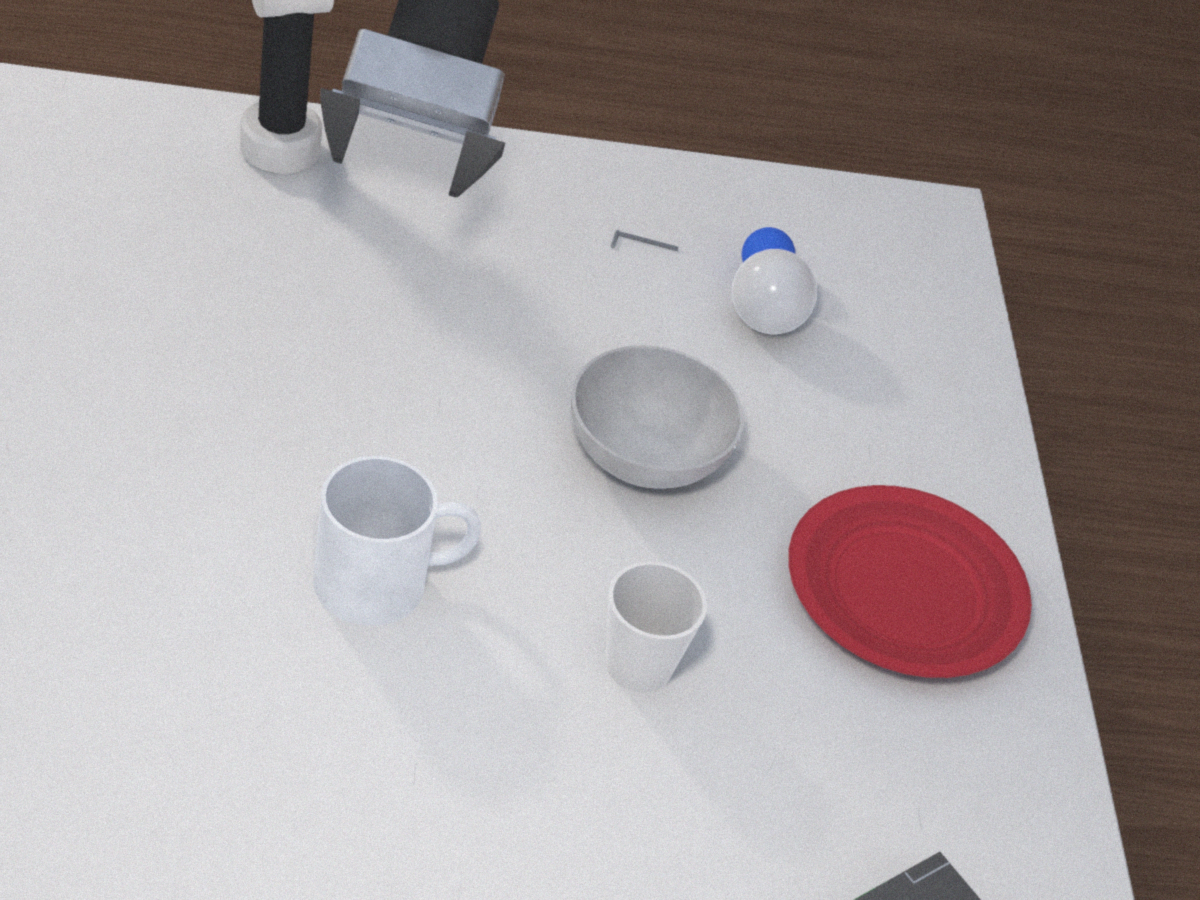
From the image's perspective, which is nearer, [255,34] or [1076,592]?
[1076,592]

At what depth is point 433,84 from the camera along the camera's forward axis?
1.487m

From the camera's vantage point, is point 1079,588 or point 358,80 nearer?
point 358,80

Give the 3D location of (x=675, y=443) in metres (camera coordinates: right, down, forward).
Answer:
(0.060, -0.005, 1.632)

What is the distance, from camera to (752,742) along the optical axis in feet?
4.736

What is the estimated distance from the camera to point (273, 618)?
4.755 feet

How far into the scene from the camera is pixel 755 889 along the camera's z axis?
136.0cm

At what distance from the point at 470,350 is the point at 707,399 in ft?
0.658

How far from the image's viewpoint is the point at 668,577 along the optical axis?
4.754 ft

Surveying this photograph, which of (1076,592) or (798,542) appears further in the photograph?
(1076,592)

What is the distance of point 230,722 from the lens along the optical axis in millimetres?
1382

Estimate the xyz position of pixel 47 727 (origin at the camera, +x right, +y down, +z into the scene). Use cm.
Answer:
(-36.7, 18.5, 135.6)

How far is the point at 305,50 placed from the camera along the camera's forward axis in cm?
171.6

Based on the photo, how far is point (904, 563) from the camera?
1.582 metres

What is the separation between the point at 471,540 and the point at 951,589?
0.380 metres

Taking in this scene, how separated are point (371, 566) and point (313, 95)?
1.662m

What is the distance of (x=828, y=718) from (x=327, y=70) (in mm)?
1787
